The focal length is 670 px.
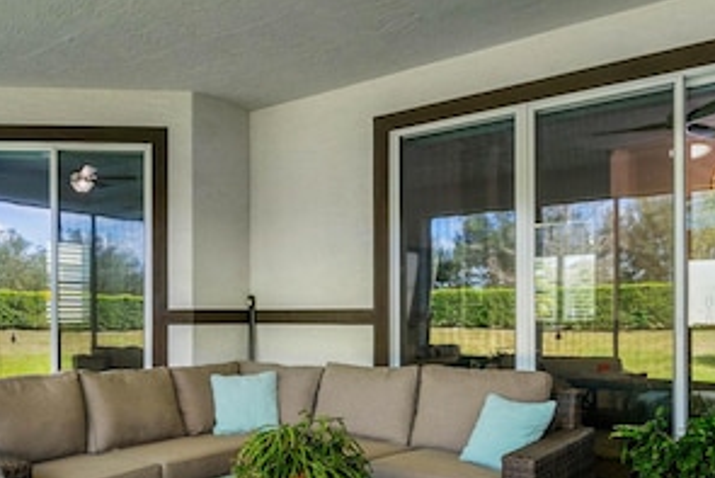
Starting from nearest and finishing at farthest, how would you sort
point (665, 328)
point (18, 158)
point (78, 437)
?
point (78, 437), point (665, 328), point (18, 158)

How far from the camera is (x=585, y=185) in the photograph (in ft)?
14.4

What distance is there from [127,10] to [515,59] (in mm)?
2446

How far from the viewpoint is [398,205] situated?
5.05 metres

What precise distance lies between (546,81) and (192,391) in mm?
2933

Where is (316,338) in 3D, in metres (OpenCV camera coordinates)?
(-0.35, 0.80, 5.26)

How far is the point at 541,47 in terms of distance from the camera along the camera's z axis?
15.0 feet

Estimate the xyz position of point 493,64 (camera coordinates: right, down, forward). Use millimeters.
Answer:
(845, -1115, 4743)

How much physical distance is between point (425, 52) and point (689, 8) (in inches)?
58.5

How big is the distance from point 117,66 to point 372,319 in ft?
8.40

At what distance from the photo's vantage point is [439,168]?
196 inches

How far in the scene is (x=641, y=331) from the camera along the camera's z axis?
4.12 m

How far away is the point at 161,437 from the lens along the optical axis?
3.66m

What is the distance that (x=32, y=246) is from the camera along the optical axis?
196 inches

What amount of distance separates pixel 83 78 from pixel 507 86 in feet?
9.78

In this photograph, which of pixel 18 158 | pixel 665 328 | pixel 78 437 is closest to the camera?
pixel 78 437

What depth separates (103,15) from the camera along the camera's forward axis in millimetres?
3877

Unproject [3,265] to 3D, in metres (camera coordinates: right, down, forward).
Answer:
(-2.78, 0.20, 4.89)

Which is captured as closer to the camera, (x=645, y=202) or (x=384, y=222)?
(x=645, y=202)

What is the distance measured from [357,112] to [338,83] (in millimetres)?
261

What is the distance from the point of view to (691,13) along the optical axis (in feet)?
13.6

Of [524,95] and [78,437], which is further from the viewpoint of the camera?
[524,95]

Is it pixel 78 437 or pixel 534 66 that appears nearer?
pixel 78 437
